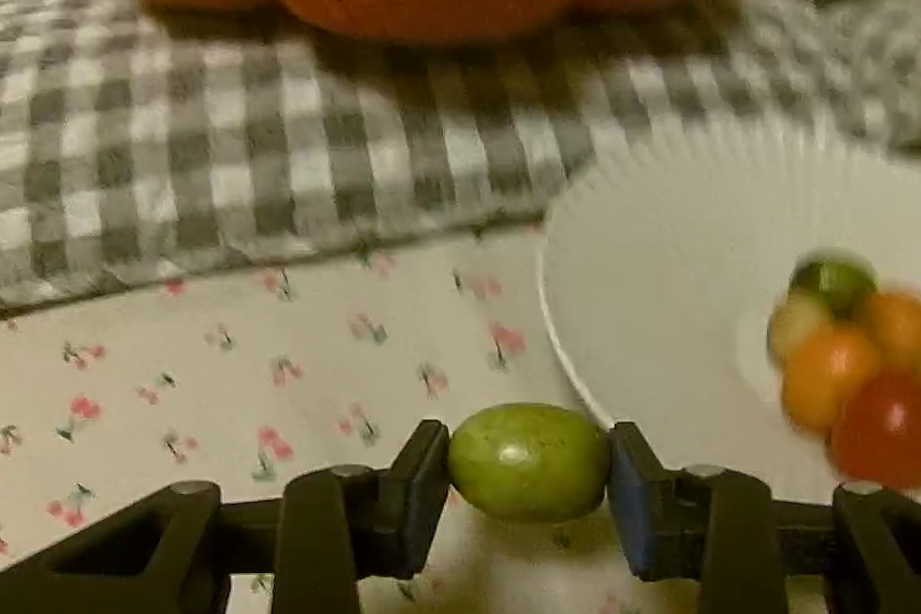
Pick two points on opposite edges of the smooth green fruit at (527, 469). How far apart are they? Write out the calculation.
Physical span: about 2.5 cm
Endpoints: (524, 523), (533, 402)
Span in pixels = sqrt((533 - 524)^2 + (523 - 402)^2) = 121 px
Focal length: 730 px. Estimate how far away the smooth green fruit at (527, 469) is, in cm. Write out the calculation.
Depth = focal length * physical span / span in pixels = 730 * 2.5 / 121 = 15.1 cm
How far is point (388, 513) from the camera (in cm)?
10.2
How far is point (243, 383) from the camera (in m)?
0.225
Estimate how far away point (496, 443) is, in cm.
14.6
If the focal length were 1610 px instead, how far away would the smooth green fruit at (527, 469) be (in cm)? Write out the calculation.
Depth = focal length * physical span / span in pixels = 1610 * 2.5 / 121 = 33.3 cm
